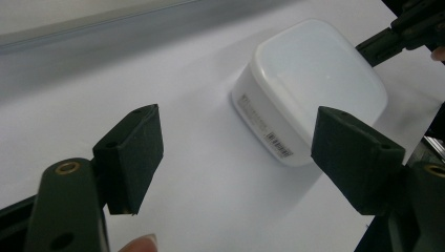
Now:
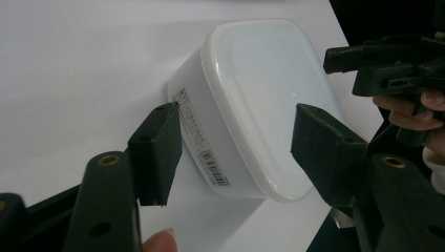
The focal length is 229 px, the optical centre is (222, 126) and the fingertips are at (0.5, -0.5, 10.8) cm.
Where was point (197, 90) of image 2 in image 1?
[254, 92]
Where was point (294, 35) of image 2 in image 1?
[322, 29]
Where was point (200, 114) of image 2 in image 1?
[260, 109]
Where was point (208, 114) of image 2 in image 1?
[265, 107]
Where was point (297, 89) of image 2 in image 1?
[334, 73]
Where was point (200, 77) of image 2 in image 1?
[254, 82]
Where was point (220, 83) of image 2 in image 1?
[268, 83]
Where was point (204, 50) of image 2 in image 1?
[252, 64]
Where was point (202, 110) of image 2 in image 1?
[260, 105]
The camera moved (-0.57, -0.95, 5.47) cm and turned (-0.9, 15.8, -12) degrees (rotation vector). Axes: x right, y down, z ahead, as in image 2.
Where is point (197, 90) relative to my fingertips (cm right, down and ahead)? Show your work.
In image 1: (254, 92)
Lens distortion: small
With the camera's turn undone = (254, 92) rotated by (0.9, -15.8, 12) degrees = (198, 89)
Disparity in x = 198 - 197 = 1 px, too small to triangulate
Depth ≈ 12.7 cm
Right of the camera = (x - centre x) × depth / focal length = (197 - 222) × 12.7 / 229 = -1.4 cm
Down from the camera = (y - centre y) × depth / focal length = (90 - 126) × 12.7 / 229 = -2.0 cm
From the fingertips = (right, down, depth) - fingertips = (-1.4, -2.0, 12.7) - (0.5, -0.5, 10.8) = (-1.9, -1.5, 1.9) cm
Between the fingers? no
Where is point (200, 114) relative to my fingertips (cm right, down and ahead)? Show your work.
In image 1: (260, 109)
Lens distortion: small
With the camera's turn undone = (260, 109) rotated by (0.9, -15.8, 12) degrees = (200, 107)
Disparity in y = 107 - 114 = -7 px, too small to triangulate
Depth ≈ 13.3 cm
Right of the camera = (x - centre x) × depth / focal length = (200 - 222) × 13.3 / 229 = -1.3 cm
Down from the camera = (y - centre y) × depth / focal length = (114 - 126) × 13.3 / 229 = -0.7 cm
From the fingertips = (right, down, depth) - fingertips = (-1.3, -0.7, 13.3) - (0.5, -0.5, 10.8) = (-1.8, -0.2, 2.5) cm
Between the fingers? no
